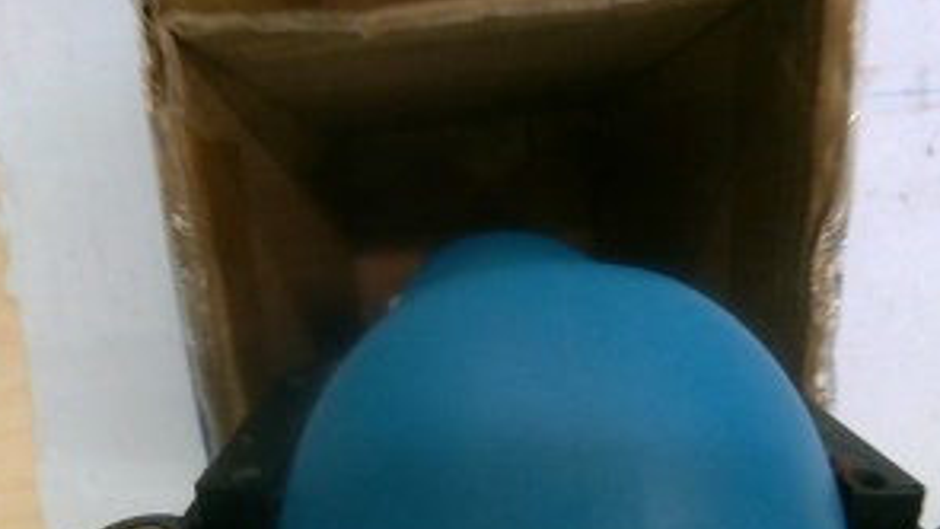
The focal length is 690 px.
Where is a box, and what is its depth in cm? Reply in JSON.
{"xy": [495, 141], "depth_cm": 26.1}
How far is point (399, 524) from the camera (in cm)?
6.4
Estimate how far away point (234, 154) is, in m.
0.12
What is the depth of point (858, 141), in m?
0.27
